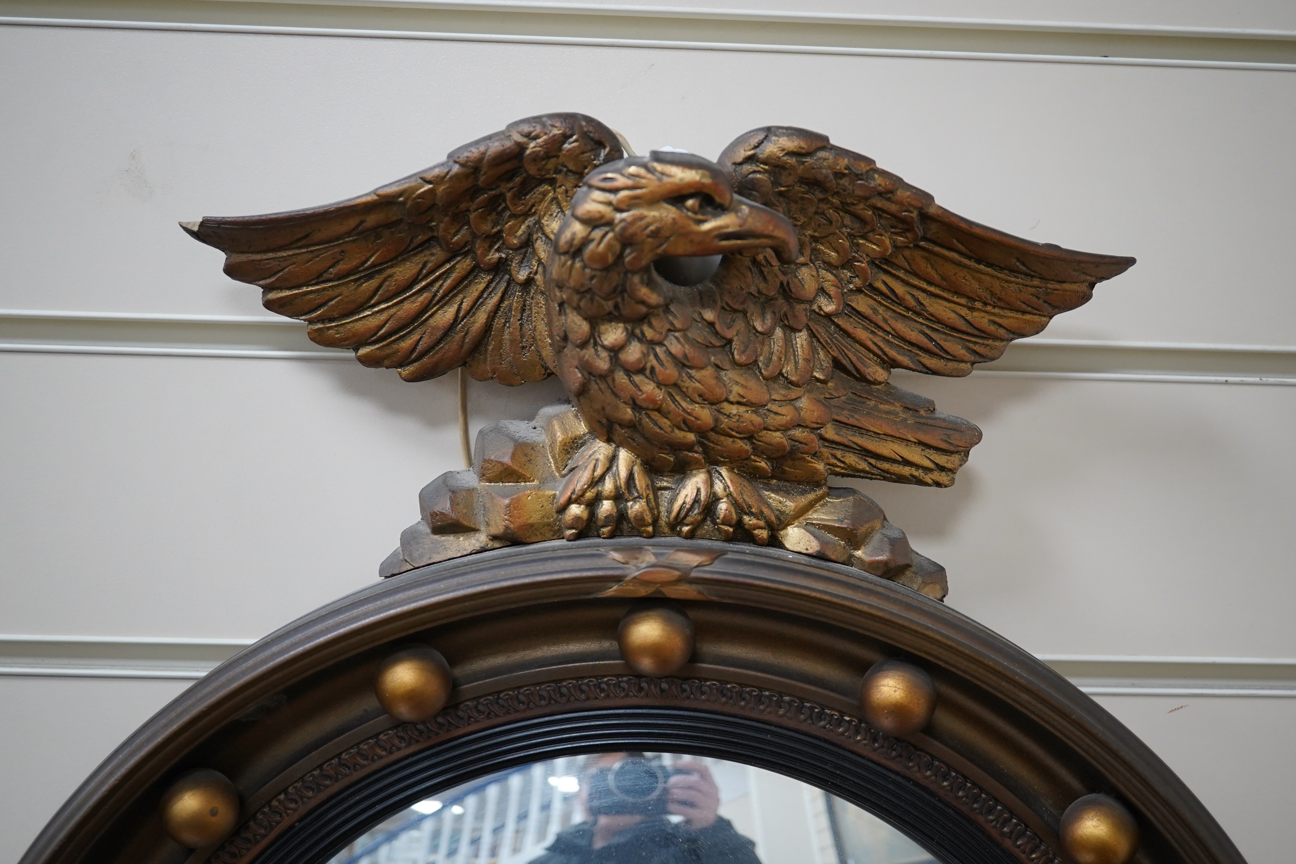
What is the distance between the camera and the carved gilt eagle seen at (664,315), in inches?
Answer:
19.8 inches.
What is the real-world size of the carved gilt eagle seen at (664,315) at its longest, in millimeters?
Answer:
421 millimeters.
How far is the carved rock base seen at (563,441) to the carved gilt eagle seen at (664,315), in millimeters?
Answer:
77 millimeters.
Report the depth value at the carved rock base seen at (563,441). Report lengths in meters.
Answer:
0.534 meters.
